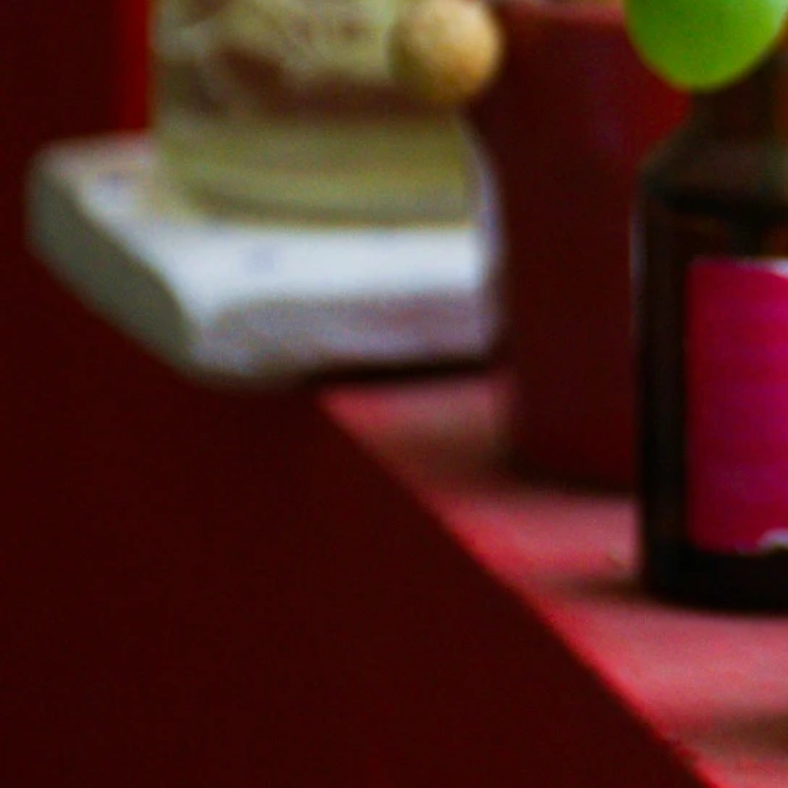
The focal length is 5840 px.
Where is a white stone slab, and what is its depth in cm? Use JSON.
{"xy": [257, 275], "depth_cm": 84.7}
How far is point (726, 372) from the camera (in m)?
0.697
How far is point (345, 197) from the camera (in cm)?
88.0
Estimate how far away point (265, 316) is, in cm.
83.7
